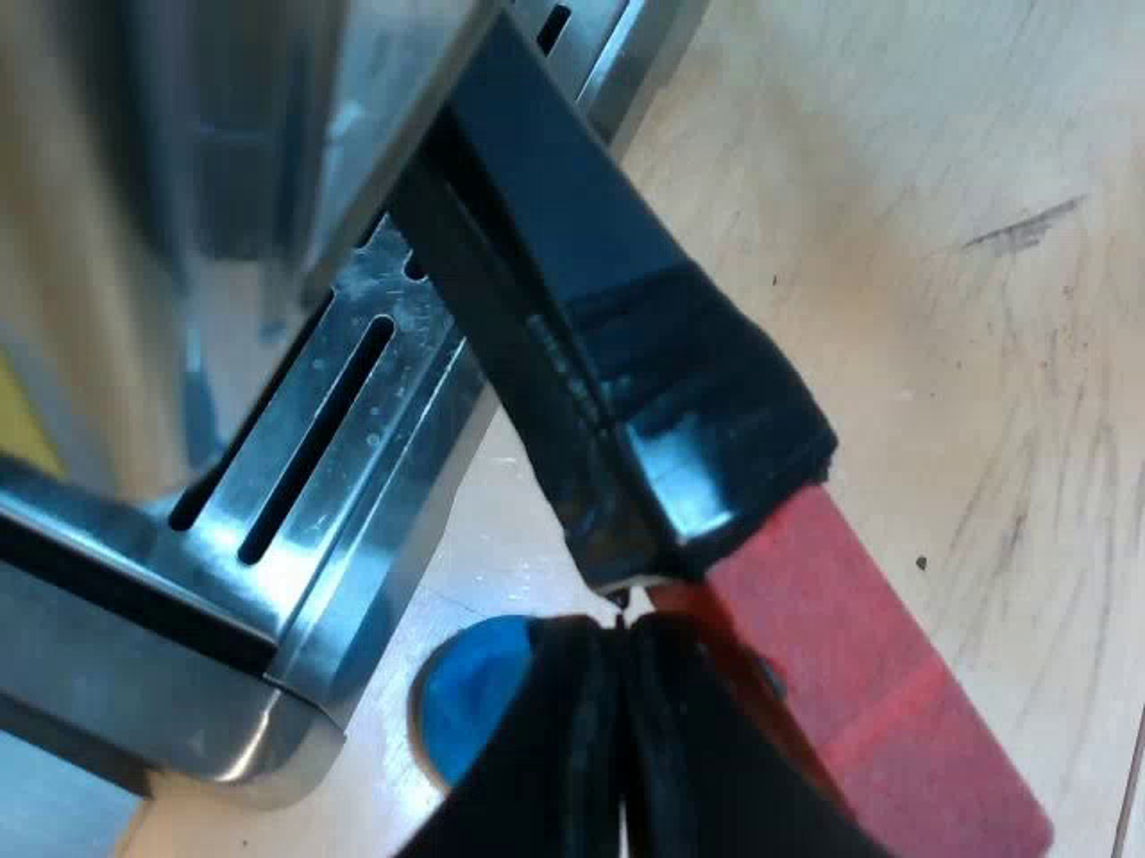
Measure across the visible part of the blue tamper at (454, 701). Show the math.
Physical size: about 4.3 cm
Edge pixels: (420, 753), (513, 616)
Apparent size = sqrt((513 - 420)^2 + (753 - 616)^2) = 166 px
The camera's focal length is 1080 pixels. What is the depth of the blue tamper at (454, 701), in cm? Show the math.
Depth = focal length * physical size / apparent size = 1080 * 4.3 / 166 = 28.0 cm
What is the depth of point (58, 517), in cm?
21.7
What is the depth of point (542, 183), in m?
0.116
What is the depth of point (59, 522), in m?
0.216
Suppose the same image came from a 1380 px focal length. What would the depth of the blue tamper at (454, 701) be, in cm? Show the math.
Depth = focal length * physical size / apparent size = 1380 * 4.3 / 166 = 35.7 cm
